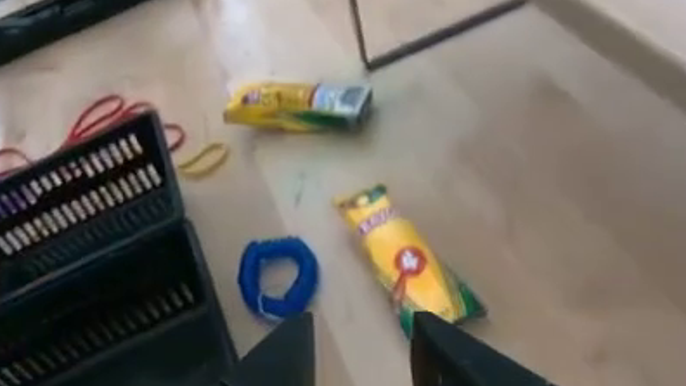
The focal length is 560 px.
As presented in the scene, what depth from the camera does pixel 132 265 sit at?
0.276m

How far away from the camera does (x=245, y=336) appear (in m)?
0.282

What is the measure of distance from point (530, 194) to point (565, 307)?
0.070m

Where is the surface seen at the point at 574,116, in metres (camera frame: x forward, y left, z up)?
(0.336, -0.132, 0.043)

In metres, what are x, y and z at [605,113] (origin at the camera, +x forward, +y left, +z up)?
(0.332, -0.148, 0.044)

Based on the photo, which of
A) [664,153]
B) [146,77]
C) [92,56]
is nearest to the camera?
[664,153]

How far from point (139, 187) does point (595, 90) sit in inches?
11.50

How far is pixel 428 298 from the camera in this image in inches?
9.95

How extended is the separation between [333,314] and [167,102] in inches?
10.08

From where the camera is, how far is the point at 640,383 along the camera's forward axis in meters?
0.227

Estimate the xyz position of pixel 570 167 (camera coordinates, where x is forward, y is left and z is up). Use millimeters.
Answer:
(311, -122, 13)

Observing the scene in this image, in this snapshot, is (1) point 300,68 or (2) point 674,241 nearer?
(2) point 674,241

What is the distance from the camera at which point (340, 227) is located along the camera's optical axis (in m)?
0.319

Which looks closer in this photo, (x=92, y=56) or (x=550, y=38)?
(x=550, y=38)

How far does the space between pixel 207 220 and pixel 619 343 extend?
234 millimetres

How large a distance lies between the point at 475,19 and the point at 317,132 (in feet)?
0.481

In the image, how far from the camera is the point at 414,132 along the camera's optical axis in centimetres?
35.8

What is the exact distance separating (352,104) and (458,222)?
0.106 meters

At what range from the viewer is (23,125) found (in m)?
0.483

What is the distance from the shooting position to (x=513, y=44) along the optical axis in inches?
15.59

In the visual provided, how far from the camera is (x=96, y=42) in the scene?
1.827ft

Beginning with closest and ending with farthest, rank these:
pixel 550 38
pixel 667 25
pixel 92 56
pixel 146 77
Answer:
1. pixel 667 25
2. pixel 550 38
3. pixel 146 77
4. pixel 92 56

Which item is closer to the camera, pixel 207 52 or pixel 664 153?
pixel 664 153
